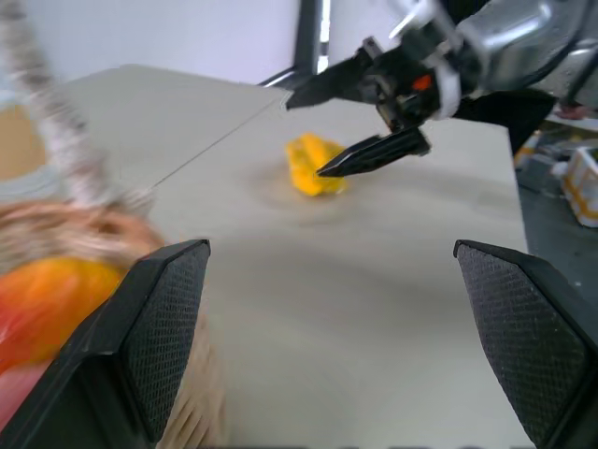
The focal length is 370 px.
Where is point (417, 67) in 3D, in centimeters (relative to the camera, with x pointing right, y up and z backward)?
(8.6, 11.6, -26.8)

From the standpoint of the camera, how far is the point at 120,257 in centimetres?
19.2

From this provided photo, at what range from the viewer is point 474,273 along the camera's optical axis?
0.093 m

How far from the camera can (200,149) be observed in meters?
0.474

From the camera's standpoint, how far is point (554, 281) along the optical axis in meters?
0.070

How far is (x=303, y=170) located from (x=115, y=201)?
0.699 ft

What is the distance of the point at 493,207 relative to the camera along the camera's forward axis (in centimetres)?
39.9

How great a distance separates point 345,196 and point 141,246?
25.8 cm

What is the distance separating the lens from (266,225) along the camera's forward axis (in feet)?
1.134

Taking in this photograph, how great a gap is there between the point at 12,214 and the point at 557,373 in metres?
0.240

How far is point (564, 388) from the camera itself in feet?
0.199

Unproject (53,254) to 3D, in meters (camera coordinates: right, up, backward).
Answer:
(-0.142, -0.017, -0.211)

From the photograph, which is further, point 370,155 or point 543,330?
point 370,155

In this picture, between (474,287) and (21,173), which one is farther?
(21,173)

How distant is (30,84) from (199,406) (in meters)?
0.153

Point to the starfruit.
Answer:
(314, 166)

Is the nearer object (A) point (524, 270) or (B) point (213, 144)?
(A) point (524, 270)

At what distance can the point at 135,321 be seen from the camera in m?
0.062
